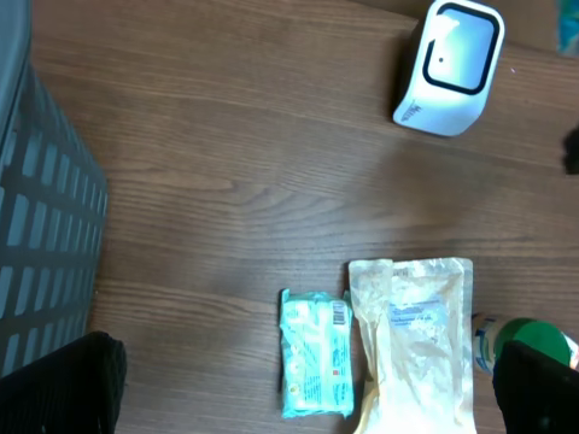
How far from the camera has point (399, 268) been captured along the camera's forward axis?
1.399 feet

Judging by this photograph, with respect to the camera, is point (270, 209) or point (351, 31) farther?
point (351, 31)

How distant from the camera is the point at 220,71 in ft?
1.481

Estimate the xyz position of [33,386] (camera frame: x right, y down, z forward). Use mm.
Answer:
(-45, 30, 70)

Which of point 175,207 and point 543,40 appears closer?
point 175,207

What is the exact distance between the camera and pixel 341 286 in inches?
16.99

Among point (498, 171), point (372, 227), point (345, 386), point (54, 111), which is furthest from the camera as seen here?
point (498, 171)

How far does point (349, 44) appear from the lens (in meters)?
0.477

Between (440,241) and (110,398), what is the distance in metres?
0.421

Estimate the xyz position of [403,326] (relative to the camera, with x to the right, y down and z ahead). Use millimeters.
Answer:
(121, 115, 408)

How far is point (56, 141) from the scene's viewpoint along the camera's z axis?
0.772ft

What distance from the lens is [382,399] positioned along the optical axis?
0.371 meters

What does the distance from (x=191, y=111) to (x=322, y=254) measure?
0.216 m

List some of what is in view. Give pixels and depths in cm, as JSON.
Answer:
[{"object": "grey basket", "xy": [4, 229], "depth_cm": 18.6}]

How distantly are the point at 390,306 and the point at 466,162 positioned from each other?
20.8 cm

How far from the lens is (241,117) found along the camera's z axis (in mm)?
446

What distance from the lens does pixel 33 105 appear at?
200 millimetres

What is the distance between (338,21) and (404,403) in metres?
0.440
